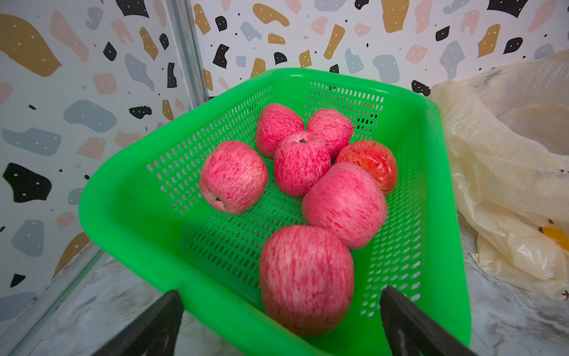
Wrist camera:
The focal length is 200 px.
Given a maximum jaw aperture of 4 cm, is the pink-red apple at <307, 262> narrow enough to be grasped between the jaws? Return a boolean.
False

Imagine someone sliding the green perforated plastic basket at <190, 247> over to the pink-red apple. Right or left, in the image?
right

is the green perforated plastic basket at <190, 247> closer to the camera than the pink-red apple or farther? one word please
farther

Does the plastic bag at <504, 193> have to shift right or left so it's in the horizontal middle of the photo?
left

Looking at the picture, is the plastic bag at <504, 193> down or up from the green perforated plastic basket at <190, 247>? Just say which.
up

